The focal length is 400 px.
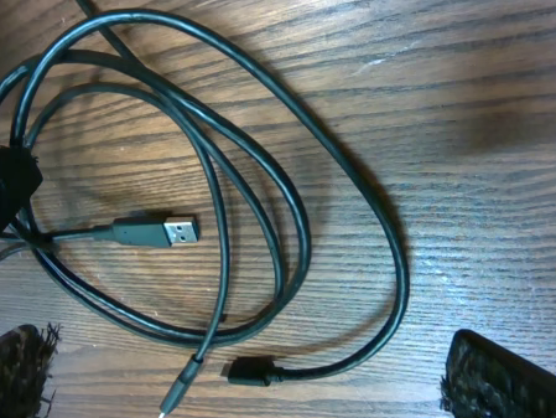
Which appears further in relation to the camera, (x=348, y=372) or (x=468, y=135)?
(x=348, y=372)

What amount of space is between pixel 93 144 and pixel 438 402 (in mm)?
188

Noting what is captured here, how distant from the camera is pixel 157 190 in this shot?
176 mm

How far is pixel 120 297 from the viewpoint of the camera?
0.717ft

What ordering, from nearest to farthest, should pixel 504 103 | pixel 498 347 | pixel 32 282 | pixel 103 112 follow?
pixel 498 347
pixel 504 103
pixel 103 112
pixel 32 282

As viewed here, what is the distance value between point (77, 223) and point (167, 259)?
56 mm

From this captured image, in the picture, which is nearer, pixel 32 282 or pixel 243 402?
pixel 243 402

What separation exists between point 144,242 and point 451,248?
126 mm

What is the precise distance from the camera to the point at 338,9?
122 mm

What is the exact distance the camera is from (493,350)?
0.269 ft

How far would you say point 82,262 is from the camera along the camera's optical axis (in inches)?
8.54

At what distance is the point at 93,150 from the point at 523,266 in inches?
6.98

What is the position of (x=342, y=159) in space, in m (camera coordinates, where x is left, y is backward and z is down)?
(-0.022, -0.140, -0.017)

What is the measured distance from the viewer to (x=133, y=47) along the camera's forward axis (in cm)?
15.0

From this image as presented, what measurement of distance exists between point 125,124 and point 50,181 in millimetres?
64

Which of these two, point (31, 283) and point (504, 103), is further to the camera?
point (31, 283)

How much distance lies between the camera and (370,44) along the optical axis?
0.123 m

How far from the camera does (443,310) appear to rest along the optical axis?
15.5cm

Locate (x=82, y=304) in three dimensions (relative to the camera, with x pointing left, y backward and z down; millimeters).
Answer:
(118, -235, 57)

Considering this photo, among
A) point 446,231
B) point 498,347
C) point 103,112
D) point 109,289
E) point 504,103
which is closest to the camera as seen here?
point 498,347

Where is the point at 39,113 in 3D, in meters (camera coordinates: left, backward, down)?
(0.113, -0.181, -0.045)

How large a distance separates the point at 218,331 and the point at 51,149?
0.400ft

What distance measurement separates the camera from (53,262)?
22.2 centimetres
